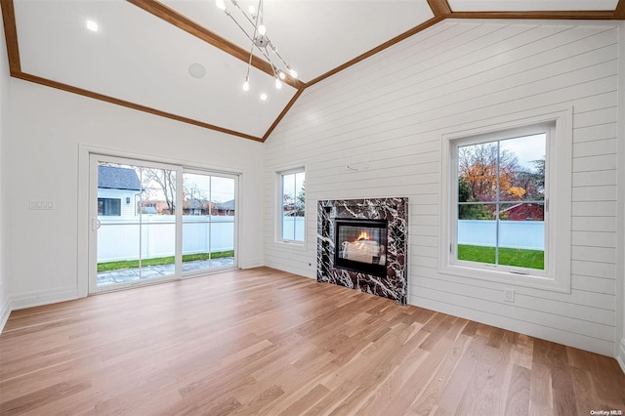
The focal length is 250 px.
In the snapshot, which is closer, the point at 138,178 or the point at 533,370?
the point at 533,370

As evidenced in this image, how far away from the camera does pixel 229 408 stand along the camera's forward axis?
1.45m

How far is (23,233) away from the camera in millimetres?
2943

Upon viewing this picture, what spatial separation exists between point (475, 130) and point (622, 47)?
1094 millimetres

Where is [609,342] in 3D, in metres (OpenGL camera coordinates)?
(2.40, -1.08, -2.00)

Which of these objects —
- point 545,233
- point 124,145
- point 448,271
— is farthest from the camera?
point 124,145

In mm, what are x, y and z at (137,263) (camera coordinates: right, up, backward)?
(-2714, -854, -3836)

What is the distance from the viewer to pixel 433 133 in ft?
9.76

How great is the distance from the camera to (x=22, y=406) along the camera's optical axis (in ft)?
4.75

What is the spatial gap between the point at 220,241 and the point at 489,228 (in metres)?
4.31

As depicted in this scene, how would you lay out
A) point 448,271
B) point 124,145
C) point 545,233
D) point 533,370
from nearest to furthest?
point 533,370
point 545,233
point 448,271
point 124,145

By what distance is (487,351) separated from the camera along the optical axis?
6.82ft

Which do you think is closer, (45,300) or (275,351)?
(275,351)

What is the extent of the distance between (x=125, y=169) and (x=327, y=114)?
3255 mm

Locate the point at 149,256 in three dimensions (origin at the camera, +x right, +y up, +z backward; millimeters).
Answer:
(-2590, -770, -3945)

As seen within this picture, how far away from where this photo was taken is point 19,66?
112 inches

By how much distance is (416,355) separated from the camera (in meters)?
2.00

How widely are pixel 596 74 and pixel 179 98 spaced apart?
15.9 feet

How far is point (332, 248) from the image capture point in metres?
4.04

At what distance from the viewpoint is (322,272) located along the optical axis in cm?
412

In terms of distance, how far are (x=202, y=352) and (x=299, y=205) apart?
3099mm

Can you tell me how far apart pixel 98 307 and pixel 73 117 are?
247cm

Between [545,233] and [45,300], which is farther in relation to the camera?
[45,300]
